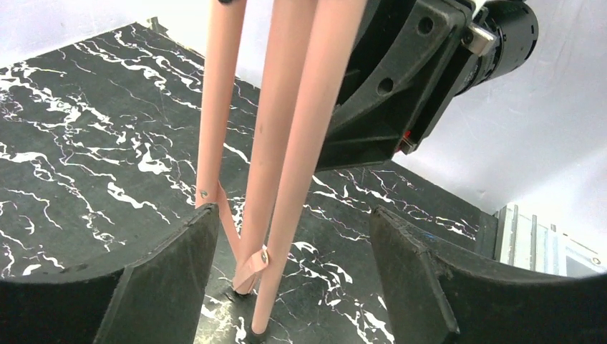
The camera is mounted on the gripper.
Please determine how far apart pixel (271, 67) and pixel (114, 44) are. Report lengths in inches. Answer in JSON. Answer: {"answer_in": 22}
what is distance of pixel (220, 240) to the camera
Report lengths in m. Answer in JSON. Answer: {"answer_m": 0.35}
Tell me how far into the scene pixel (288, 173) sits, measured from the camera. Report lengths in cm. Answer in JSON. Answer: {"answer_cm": 13}
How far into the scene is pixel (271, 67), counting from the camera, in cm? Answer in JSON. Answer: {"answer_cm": 12}
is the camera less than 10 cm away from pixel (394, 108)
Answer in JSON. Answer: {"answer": false}
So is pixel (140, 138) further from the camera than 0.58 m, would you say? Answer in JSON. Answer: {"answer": false}
